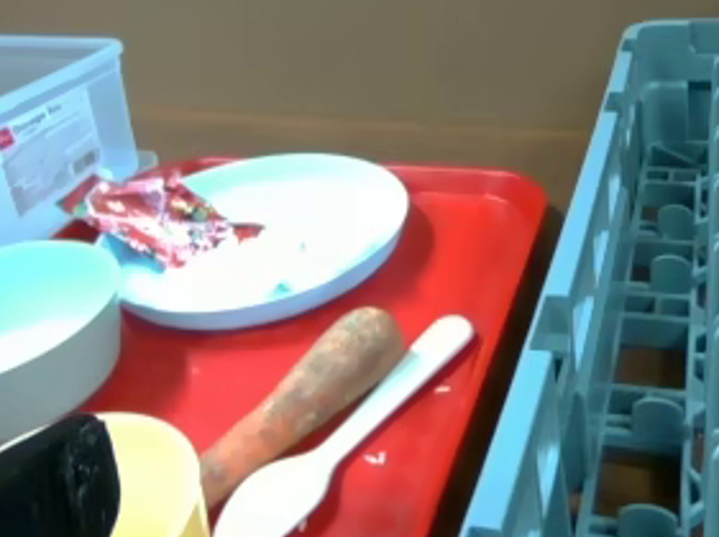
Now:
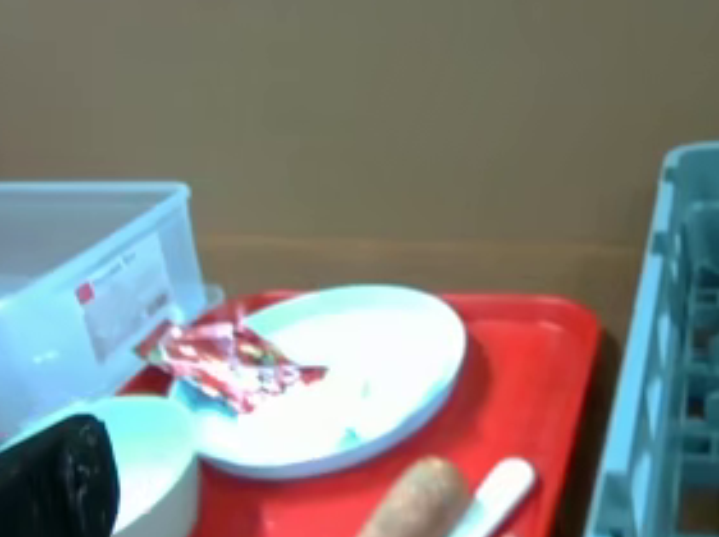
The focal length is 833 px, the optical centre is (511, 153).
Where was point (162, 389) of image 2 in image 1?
[86, 240]
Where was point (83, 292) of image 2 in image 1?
[2, 138]
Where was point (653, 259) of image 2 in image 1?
[606, 116]
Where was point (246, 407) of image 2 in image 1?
[176, 262]
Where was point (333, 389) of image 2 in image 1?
[268, 246]
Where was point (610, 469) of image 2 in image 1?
[551, 293]
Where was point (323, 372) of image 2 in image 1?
[258, 229]
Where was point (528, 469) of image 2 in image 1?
[466, 326]
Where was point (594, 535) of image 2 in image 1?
[531, 352]
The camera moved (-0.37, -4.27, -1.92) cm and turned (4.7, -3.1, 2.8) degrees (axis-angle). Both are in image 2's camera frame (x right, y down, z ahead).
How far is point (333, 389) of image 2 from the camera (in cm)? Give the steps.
Match in image 1: (268, 246)
Lens distortion: small
Without the rotation = (268, 246) rotated by (-4.7, 3.1, -2.8) degrees = (320, 325)
Parallax in y = 325 - 389 = -64 px
Pixels from centre = 325 - 153 = 172 px
Depth = (focal length * move down - pixels from centre * move ahead) / parallax = (833 * (-4.27) - 172 * (-1.92)) / (-64) = (-3556.91 - (-330.24)) / (-64) = -3226.67 / (-64) = 50.4 cm
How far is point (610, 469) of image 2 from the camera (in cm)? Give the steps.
Match in image 1: (551, 293)
Lens distortion: small
Without the rotation = (551, 293) rotated by (-4.7, 3.1, -2.8) degrees = (606, 362)
Parallax in y = 362 - 469 = -107 px
Pixels from centre = 362 - 153 = 209 px
Depth = (focal length * move down - pixels from centre * move ahead) / parallax = (833 * (-4.27) - 209 * (-1.92)) / (-107) = (-3556.91 - (-401.28)) / (-107) = -3155.63 / (-107) = 29.5 cm
